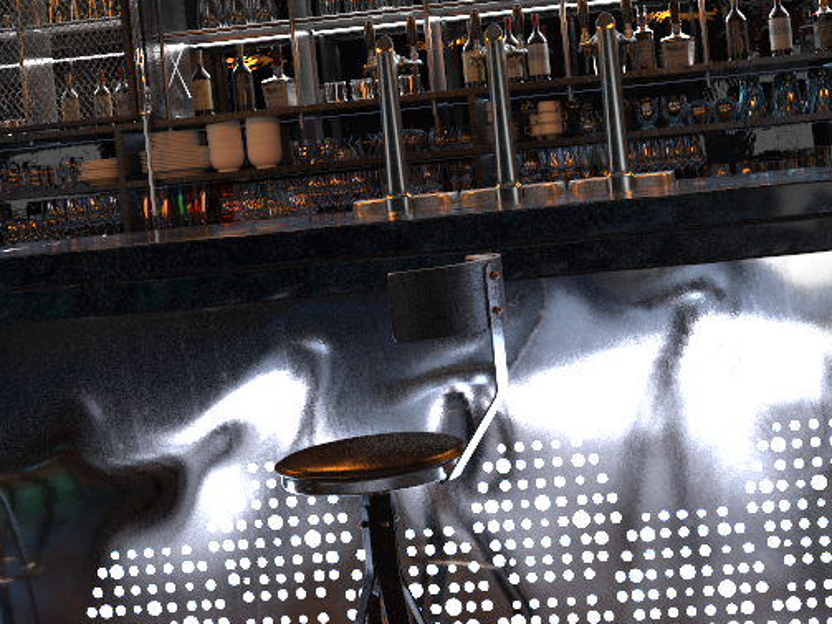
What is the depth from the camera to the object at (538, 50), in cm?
618.4
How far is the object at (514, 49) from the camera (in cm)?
622.0
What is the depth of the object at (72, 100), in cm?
639.4
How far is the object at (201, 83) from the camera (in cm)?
633.3
